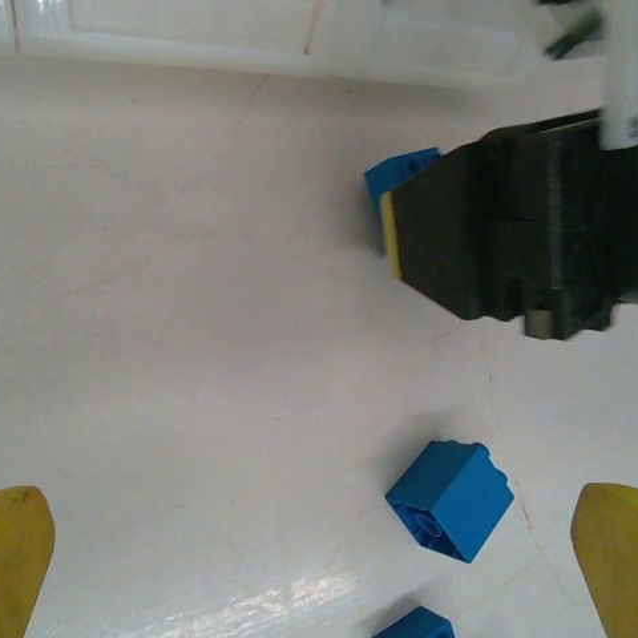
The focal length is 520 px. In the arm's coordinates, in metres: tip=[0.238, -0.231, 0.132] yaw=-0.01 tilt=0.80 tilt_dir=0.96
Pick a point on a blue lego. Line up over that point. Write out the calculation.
Blue lego: at (451, 499)
Spot straight below the gripper: (155, 464)
Gap right in the picture ≈ 0.114 m
Gap up in the picture ≈ -0.018 m
Picture right, in the arm's axes = (cos(yaw), sin(yaw)) = (cos(-0.01), sin(-0.01)) = (1.000, -0.010)
Picture up, in the arm's axes = (-sin(yaw), cos(yaw)) = (0.010, 1.000)
Move = gap right · picture right + gap up · picture up = 0.114 · (1.000, -0.010) + (-0.018) · (0.010, 1.000) = (0.114, -0.019) m
Goal = tip + move = (0.238, -0.231) + (0.114, -0.019) = (0.352, -0.250) m
Length of the move = √(0.114² + (-0.019)²) = 0.116 m
Already lined up (within 0.02 m)? 0.116 ≥ 0.02, so no
